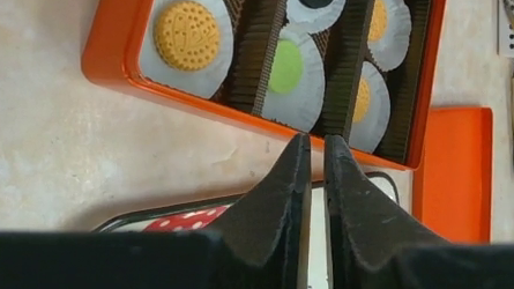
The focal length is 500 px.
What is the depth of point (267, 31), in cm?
36.0
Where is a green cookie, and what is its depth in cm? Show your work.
Location: (285, 68)
Endpoints: (281, 92), (293, 43)
Size in the image = √((293 - 281)² + (92 - 43)²) = 50 px
Real size ≈ 4.3 cm
Distance from the camera = focal length × real size / size in the image = 500 × 4.3 / 50 = 43.0 cm
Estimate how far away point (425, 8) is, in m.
0.531
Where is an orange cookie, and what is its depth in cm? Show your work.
Location: (184, 32)
Endpoints: (187, 1), (187, 71)
Size in the image = 71 - 1 = 70 px
Real size ≈ 4.7 cm
Distance from the camera = focal length × real size / size in the image = 500 × 4.7 / 70 = 33.6 cm
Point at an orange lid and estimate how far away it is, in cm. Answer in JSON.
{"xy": [453, 175], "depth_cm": 67.6}
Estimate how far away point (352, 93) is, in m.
0.434
